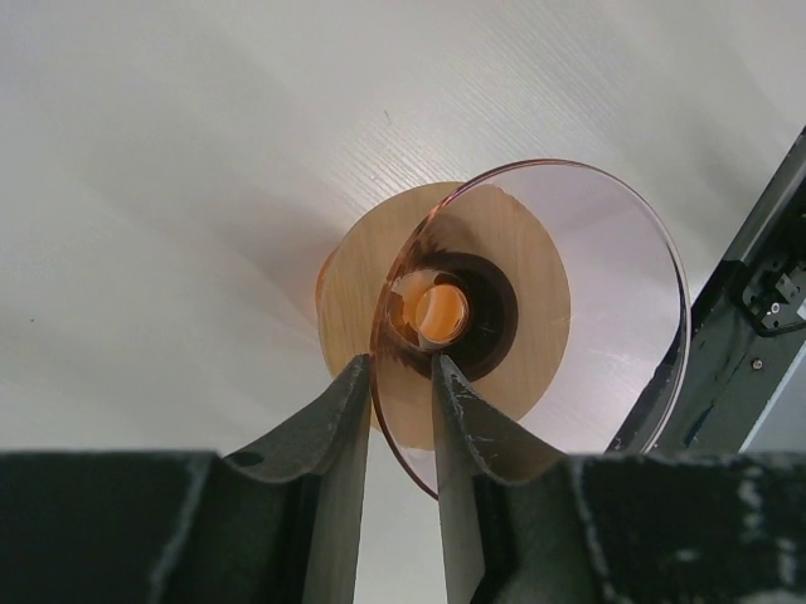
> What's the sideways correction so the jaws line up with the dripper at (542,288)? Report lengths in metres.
Right 0.060 m.
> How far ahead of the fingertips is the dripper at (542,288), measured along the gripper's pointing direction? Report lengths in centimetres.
5.8 cm.
